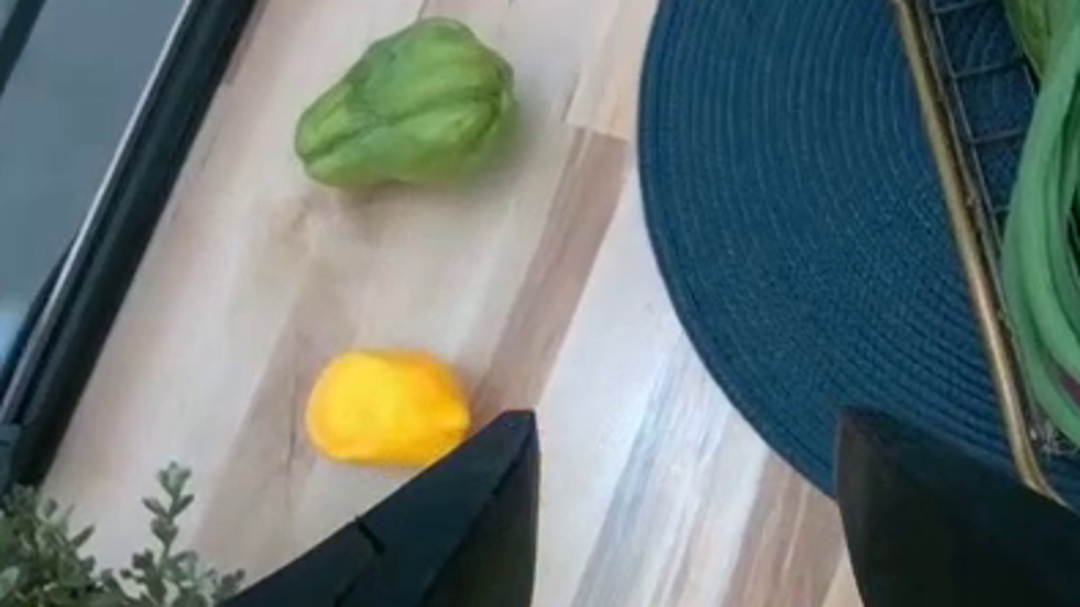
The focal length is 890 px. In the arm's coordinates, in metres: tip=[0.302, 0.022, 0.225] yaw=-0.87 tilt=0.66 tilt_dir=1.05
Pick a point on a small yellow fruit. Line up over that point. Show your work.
Small yellow fruit: pixel (386, 408)
Going straight down, the gripper lands at: (797, 505)
Error right in the image ≈ -0.151 m
Error up in the image ≈ 0.037 m
Image right, in the arm's axes = (cos(yaw), sin(yaw)) = (cos(-0.87), sin(-0.87)) = (0.645, -0.764)
Image up, in the arm's axes = (-sin(yaw), cos(yaw)) = (0.764, 0.645)
Move = error right * image right + error up * image up = -0.151 * (0.645, -0.764) + 0.037 * (0.764, 0.645) = (-0.069, 0.139) m
Target = tip + move = (0.302, 0.022) + (-0.069, 0.139) = (0.233, 0.161) m
Length of the move = sqrt((-0.069)^2 + 0.139^2) = 0.155 m
Lined up already (within 0.02 m)? 0.155 >= 0.02, so no
